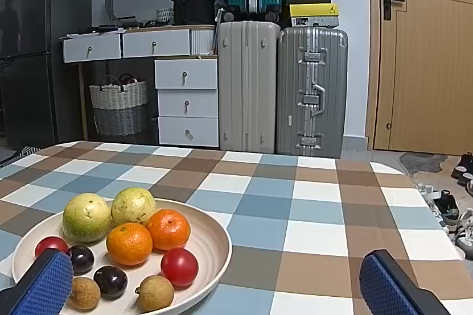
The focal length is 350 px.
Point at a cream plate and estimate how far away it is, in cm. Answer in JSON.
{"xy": [212, 246], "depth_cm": 35.3}
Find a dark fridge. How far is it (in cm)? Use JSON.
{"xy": [41, 35], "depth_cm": 245.9}
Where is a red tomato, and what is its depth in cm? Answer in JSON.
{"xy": [179, 266], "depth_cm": 29.2}
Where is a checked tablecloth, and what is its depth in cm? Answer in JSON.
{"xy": [290, 217], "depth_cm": 43.7}
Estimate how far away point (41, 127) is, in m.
2.650
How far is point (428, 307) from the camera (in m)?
0.071
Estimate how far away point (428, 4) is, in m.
2.213
